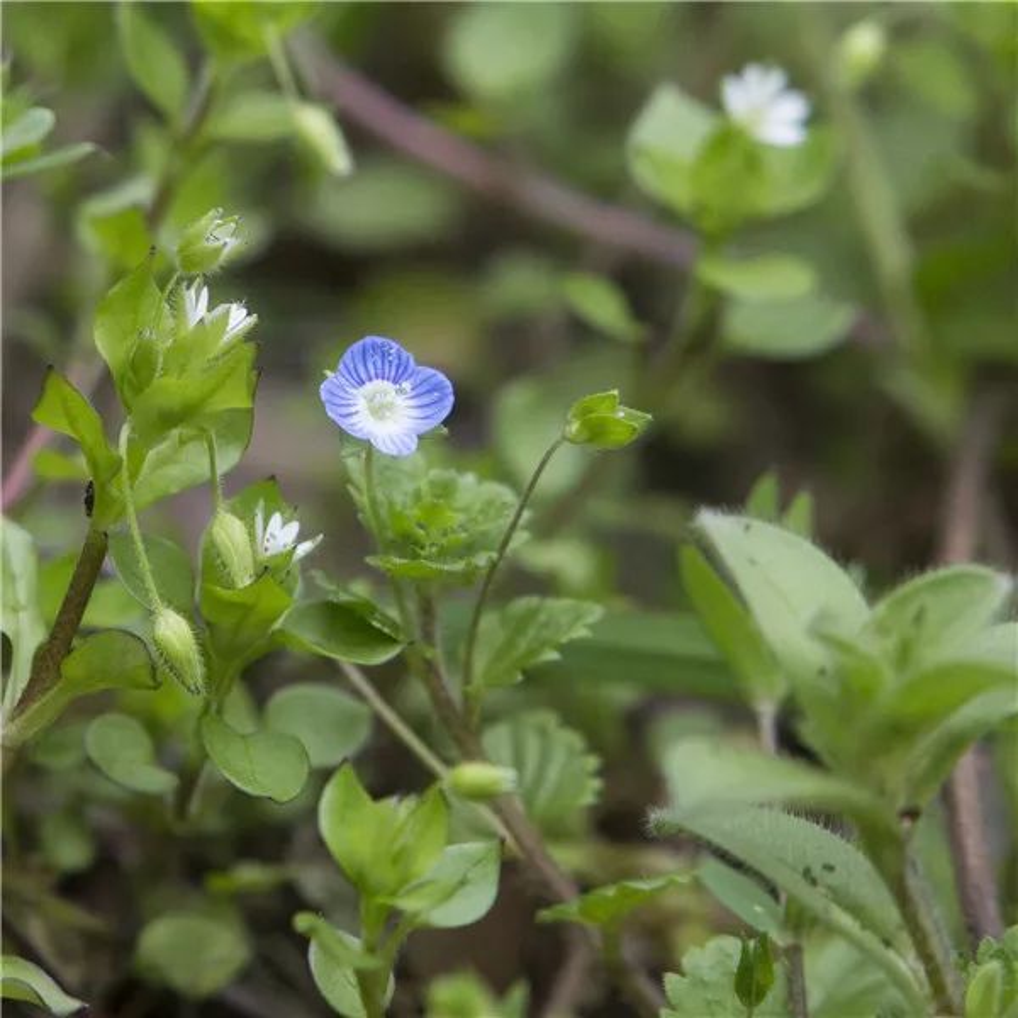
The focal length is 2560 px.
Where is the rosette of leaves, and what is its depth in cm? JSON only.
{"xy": [435, 520], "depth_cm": 19.6}
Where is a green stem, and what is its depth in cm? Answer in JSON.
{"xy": [494, 570], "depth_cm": 19.7}
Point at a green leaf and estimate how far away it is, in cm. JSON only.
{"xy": [815, 881], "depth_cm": 18.3}
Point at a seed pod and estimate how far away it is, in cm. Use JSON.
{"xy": [178, 648], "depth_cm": 18.5}
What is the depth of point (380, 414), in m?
0.193
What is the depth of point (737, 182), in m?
0.248
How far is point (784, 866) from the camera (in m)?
0.182
